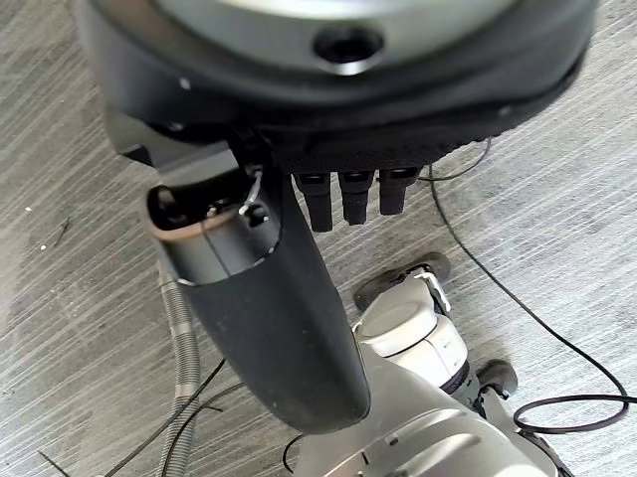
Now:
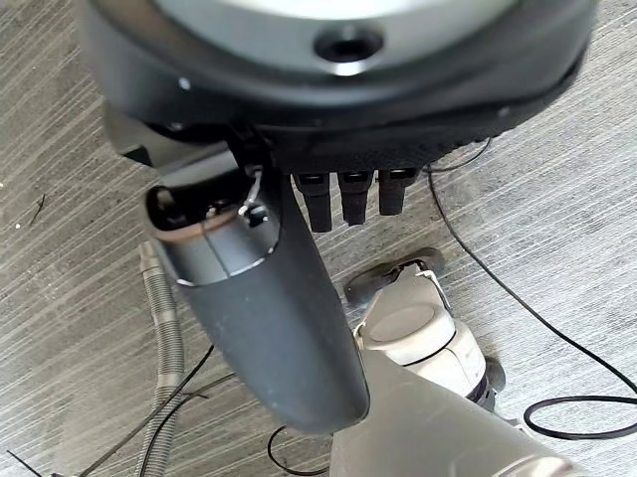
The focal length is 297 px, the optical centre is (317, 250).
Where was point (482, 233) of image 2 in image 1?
[485, 237]
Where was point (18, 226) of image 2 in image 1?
[43, 247]
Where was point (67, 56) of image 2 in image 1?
[91, 89]
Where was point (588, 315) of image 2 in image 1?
[597, 314]
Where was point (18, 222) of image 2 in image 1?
[43, 243]
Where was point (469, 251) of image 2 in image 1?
[474, 256]
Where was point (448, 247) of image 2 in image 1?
[453, 252]
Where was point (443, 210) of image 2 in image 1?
[446, 216]
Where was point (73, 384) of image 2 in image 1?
[91, 400]
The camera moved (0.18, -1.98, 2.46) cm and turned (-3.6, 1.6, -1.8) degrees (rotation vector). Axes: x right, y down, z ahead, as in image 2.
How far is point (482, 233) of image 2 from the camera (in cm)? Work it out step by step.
Same point in image 1: (485, 237)
Lens distortion: small
Corrected for the turn = (485, 237) rotated by (3.6, -1.6, 1.8) degrees = (475, 224)
Disparity in y = 224 - 233 = -9 px, too small to triangulate
Depth by eye: about 56.4 cm
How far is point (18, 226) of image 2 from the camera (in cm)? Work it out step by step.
Same point in image 1: (43, 247)
Lens distortion: small
Corrected for the turn = (43, 247) rotated by (3.6, -1.6, 1.8) degrees = (27, 219)
Disparity in x = 27 - 18 = 9 px, too small to triangulate
Depth by eye: about 72.7 cm
